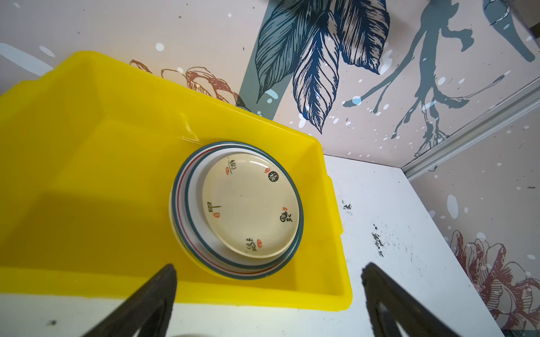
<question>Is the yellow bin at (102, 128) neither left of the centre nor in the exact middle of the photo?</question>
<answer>No</answer>
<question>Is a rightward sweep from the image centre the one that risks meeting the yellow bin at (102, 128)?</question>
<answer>No</answer>
